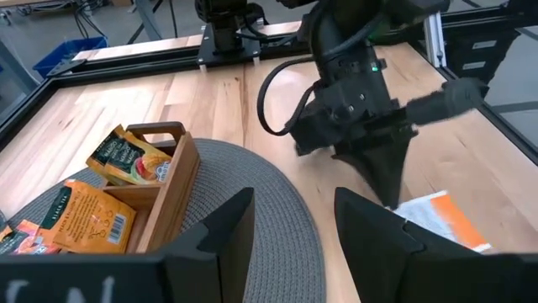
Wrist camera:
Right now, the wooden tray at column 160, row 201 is 18.5 cm from the gripper tips.
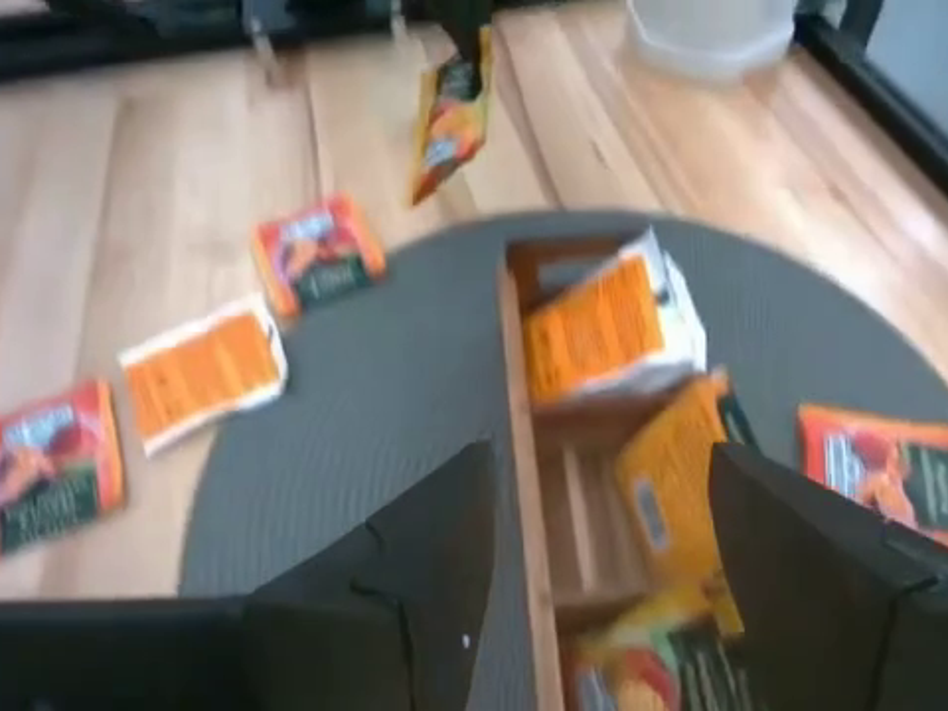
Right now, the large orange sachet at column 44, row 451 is 31.7 cm from the gripper tips.
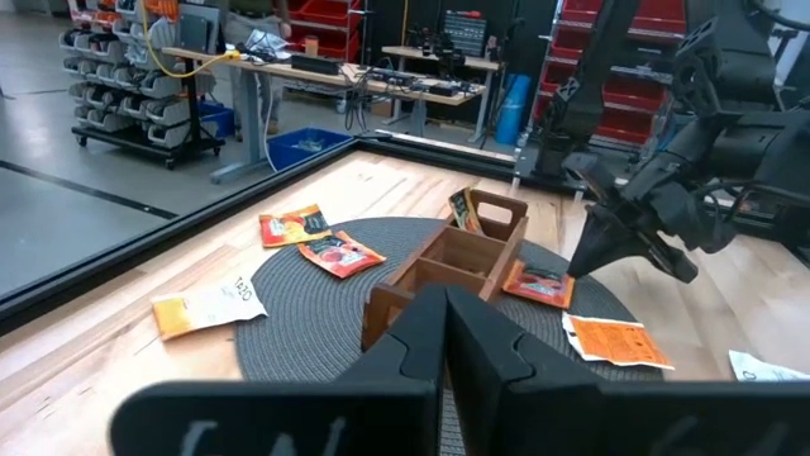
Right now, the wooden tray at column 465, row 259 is 32.4 cm from the gripper tips.
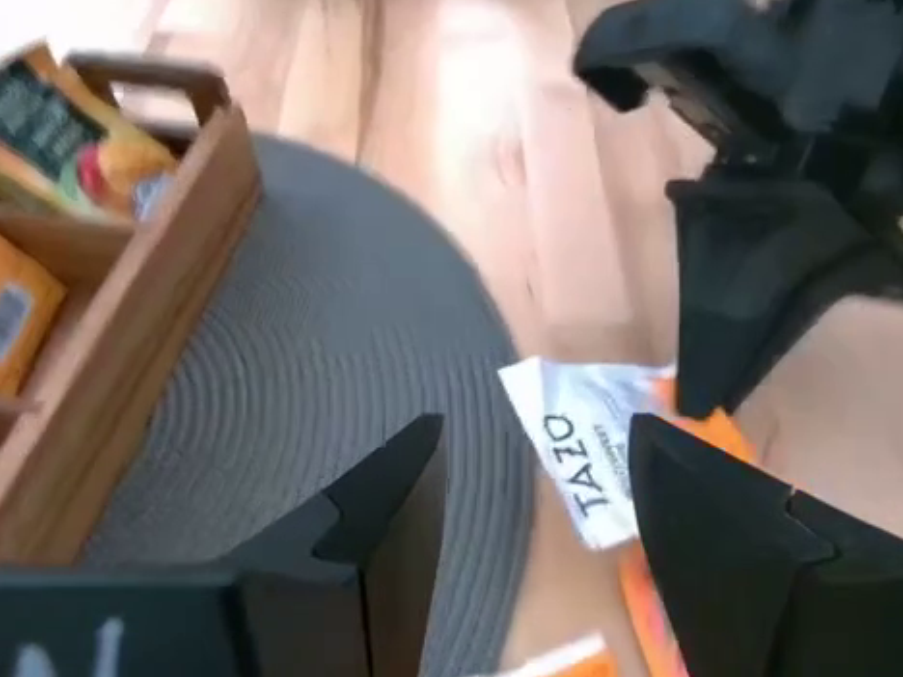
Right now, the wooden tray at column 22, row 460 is 15.5 cm from the gripper tips.
